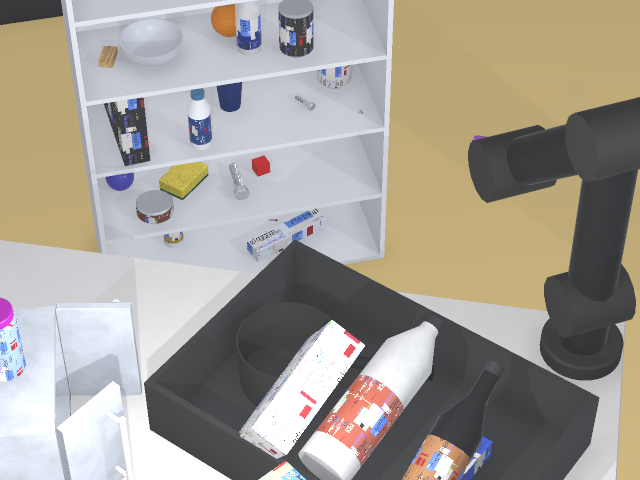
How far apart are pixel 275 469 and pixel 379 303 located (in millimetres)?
480

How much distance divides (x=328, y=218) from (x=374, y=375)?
1.479 m

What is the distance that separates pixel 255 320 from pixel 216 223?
3.131 feet

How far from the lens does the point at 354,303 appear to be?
2.656 m

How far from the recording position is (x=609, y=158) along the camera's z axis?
88.95 inches

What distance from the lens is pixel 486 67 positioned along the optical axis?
167.68 inches

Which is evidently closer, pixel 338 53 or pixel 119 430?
pixel 119 430

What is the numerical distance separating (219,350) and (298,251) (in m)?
0.226

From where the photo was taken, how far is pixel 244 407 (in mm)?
2556

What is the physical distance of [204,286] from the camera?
275.7 centimetres

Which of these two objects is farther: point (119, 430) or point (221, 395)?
point (221, 395)

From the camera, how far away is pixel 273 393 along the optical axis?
235.1cm

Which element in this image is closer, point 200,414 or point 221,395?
point 200,414

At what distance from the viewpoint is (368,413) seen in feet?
7.650

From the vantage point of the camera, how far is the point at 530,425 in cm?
252.8

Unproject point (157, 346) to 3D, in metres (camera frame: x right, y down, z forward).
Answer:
(-0.281, 0.184, 2.656)

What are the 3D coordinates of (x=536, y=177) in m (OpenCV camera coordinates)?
(0.346, -0.100, 2.458)
